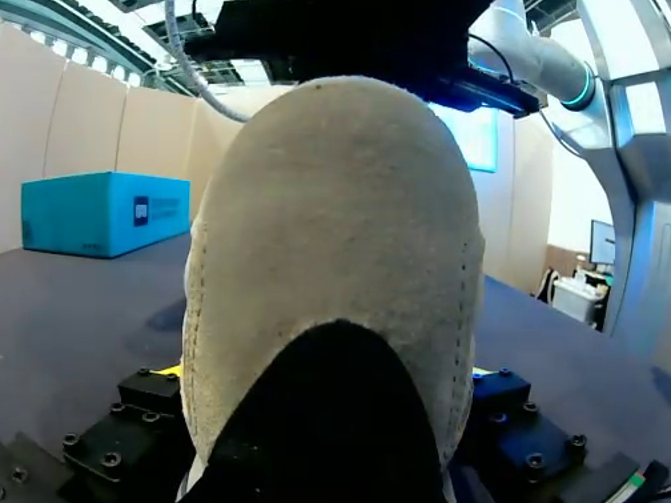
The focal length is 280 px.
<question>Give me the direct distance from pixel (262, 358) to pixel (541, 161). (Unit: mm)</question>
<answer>3186 mm</answer>
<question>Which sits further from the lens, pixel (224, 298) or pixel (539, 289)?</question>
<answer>pixel (539, 289)</answer>
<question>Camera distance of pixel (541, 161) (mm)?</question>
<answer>2223 mm</answer>
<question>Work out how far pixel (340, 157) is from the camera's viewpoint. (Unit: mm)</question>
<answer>66 mm</answer>
